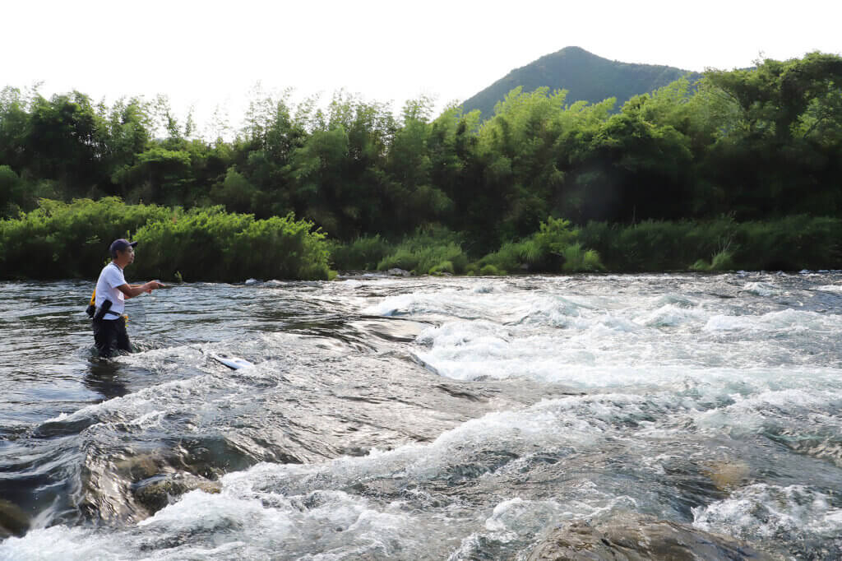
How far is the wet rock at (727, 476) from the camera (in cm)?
359.7
